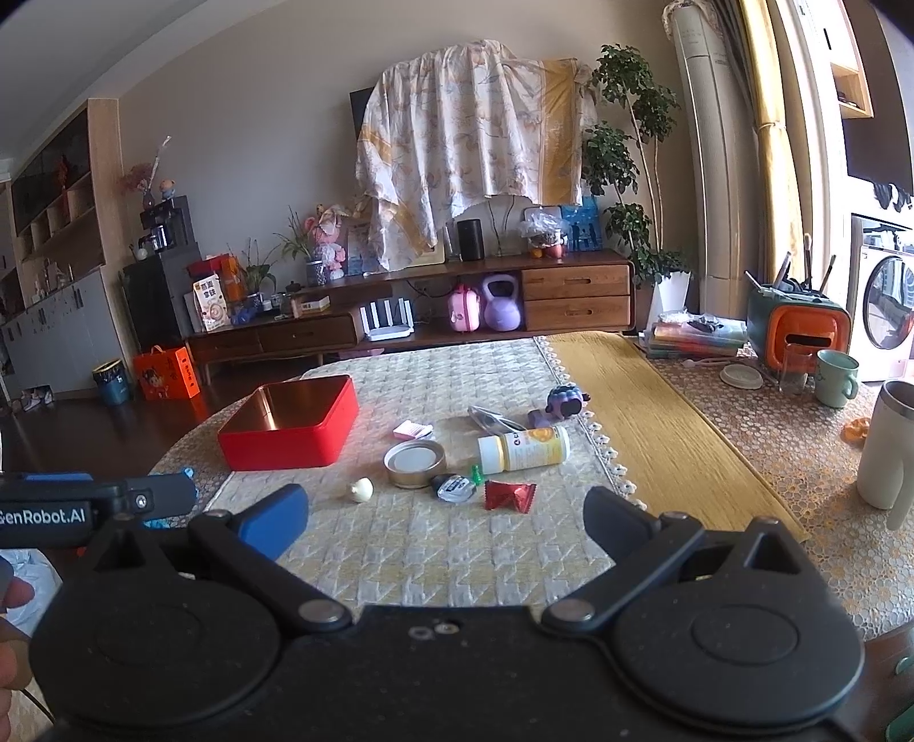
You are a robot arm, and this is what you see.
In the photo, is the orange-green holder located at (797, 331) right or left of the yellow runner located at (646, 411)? Right.
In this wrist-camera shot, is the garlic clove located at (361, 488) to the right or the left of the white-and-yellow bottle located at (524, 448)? Left.
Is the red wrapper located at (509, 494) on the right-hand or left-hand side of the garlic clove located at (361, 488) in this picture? Right.
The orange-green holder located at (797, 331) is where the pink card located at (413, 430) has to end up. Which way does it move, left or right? Right.
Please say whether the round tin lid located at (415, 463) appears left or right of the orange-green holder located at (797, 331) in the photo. Left.
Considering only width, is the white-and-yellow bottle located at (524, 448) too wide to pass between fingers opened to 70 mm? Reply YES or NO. NO.
